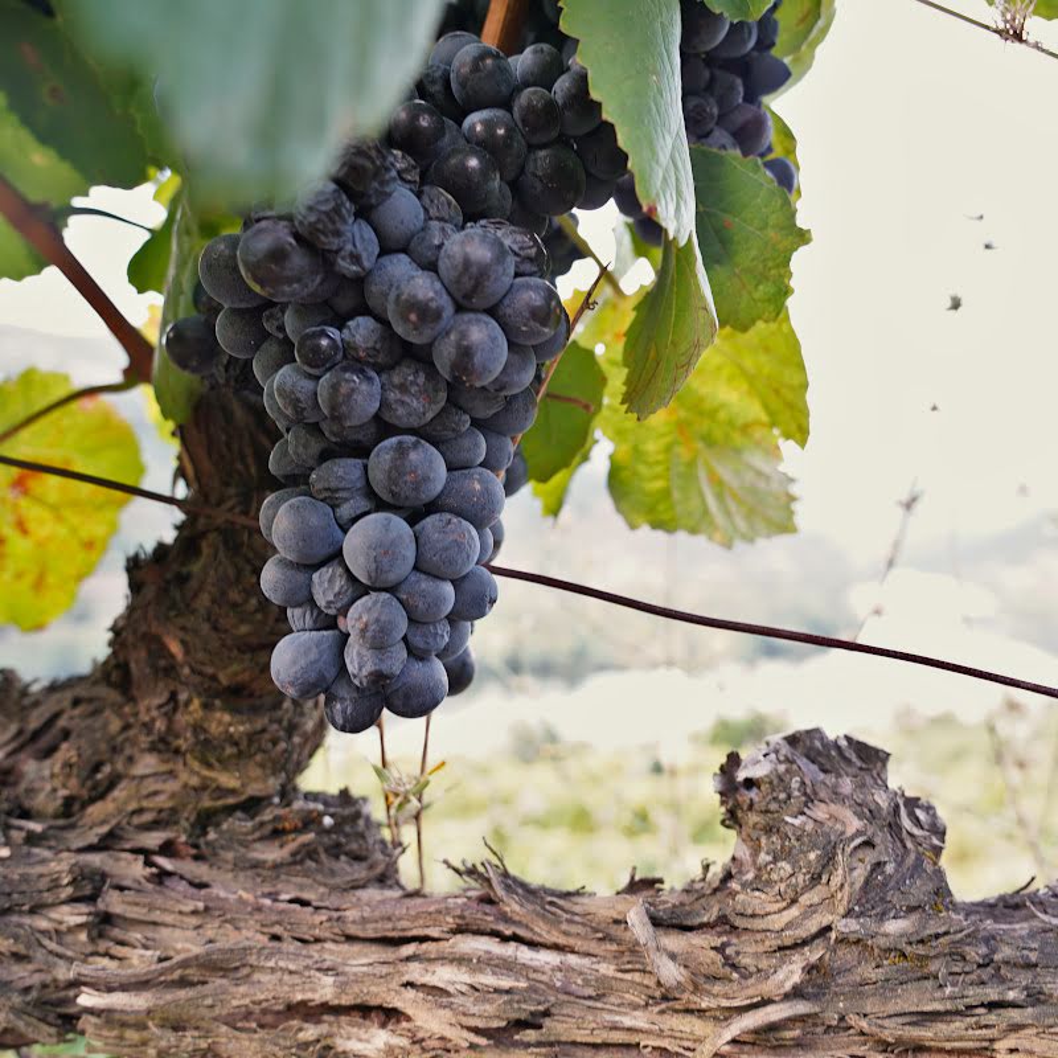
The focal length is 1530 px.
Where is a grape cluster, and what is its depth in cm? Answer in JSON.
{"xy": [393, 389], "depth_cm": 29.8}
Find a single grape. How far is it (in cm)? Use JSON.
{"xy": [279, 262], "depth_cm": 28.5}
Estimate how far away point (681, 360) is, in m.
0.330
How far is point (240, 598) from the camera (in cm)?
42.5
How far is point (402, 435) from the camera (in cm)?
30.3
